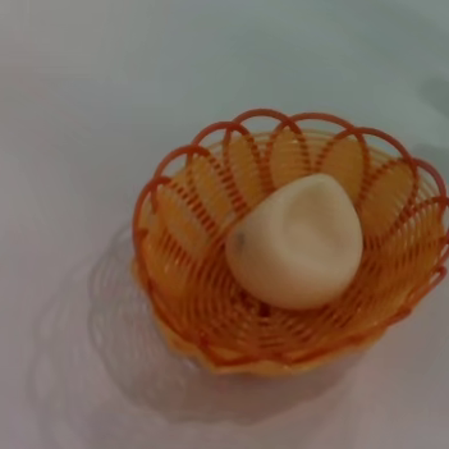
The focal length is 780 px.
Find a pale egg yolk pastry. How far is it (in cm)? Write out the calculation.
Pixel: (294, 242)
Edges: (245, 290), (354, 208)
Size in the image = √((354 − 245)² + (290 − 208)²) = 136 px
Actual size ≈ 6.3 cm
Distance = focal length × actual size / size in the image = 780 × 6.3 / 136 = 36.1 cm
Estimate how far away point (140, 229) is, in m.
0.31
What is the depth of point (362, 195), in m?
0.41
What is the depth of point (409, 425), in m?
0.33
